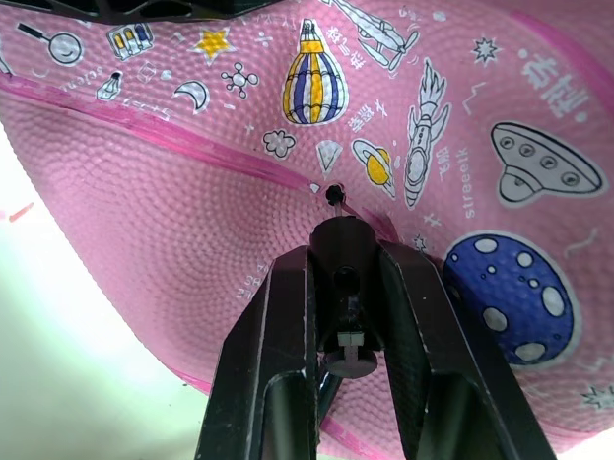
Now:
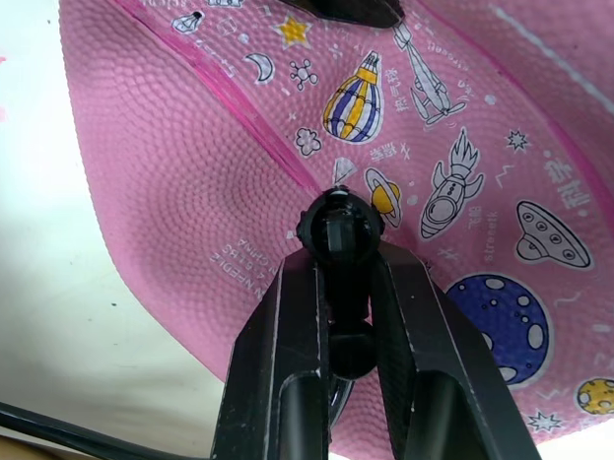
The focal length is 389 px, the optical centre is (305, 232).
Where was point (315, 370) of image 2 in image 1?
on the gripper
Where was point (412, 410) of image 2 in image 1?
on the gripper
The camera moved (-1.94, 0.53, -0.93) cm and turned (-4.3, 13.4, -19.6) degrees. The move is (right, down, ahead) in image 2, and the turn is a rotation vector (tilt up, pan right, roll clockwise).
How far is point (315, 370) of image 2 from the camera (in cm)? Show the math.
In image 1: it moves with the camera, so can't triangulate
Estimated depth ≈ 5.9 cm
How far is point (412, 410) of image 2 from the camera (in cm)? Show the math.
In image 1: it moves with the camera, so can't triangulate
Estimated depth ≈ 6.2 cm
